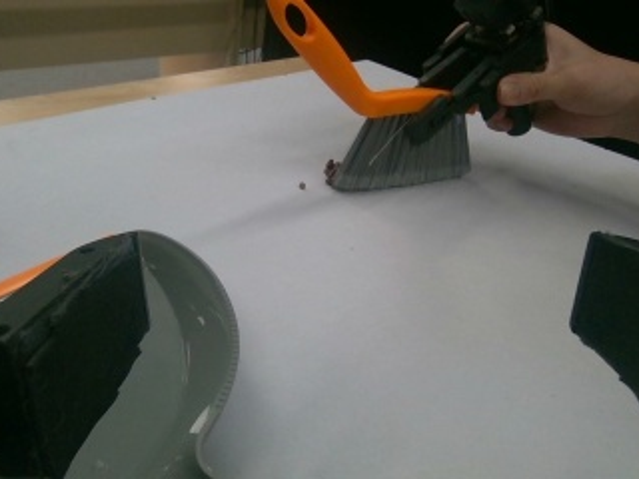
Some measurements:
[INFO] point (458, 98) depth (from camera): 33.4 centimeters
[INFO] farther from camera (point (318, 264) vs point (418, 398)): Point (318, 264)
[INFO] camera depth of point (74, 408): 6.3 centimeters
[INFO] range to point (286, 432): 18.5 centimeters
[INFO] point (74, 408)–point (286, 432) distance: 13.6 centimeters
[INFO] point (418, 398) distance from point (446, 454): 2.8 centimeters
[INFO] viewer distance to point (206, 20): 166.2 centimeters
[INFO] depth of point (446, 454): 18.9 centimeters
